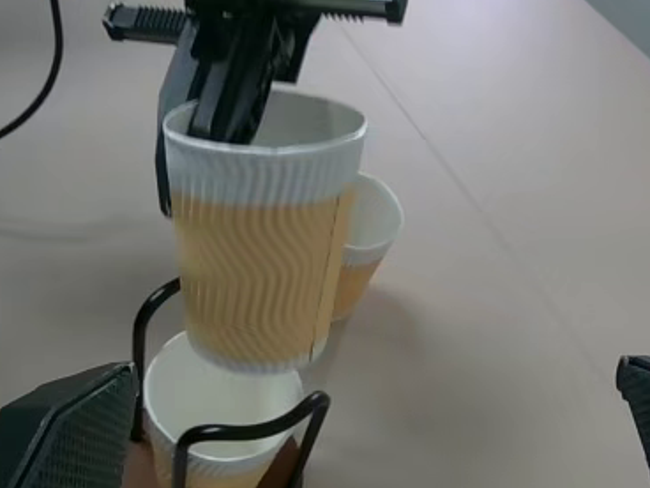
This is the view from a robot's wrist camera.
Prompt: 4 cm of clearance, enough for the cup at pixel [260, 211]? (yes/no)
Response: no

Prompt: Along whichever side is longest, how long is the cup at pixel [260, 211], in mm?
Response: approx. 100 mm

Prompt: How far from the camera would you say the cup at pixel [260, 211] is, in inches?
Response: approx. 8.6 in

